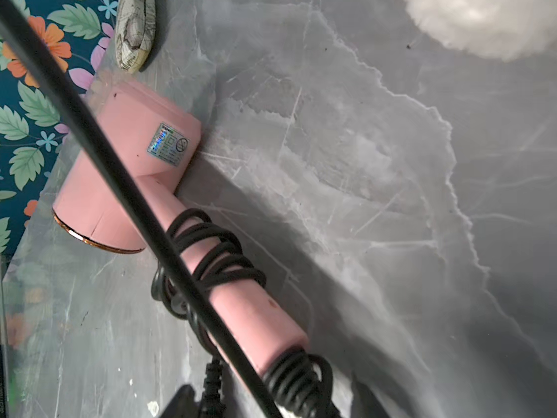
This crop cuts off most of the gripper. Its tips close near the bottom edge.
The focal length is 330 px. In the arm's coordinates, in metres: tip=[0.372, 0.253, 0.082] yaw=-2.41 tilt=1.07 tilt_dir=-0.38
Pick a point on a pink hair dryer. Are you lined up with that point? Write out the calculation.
Pink hair dryer: at (153, 134)
Where the gripper would land if it went straight down: (270, 402)
Offset right in the picture ≈ -0.117 m
Offset up in the picture ≈ 0.153 m
Picture right, in the arm's axes = (cos(yaw), sin(yaw)) = (cos(-2.41), sin(-2.41)) = (-0.744, -0.668)
Picture up, in the arm's axes = (-sin(yaw), cos(yaw)) = (0.668, -0.744)
Move = offset right × picture right + offset up × picture up = -0.117 × (-0.744, -0.668) + 0.153 × (0.668, -0.744) = (0.189, -0.036) m
New position = tip + move = (0.372, 0.253) + (0.189, -0.036) = (0.561, 0.217) m
Length of the move = √(0.189² + (-0.036)²) = 0.192 m
Lined up (within 0.02 m)? 0.192 ≥ 0.02, so no
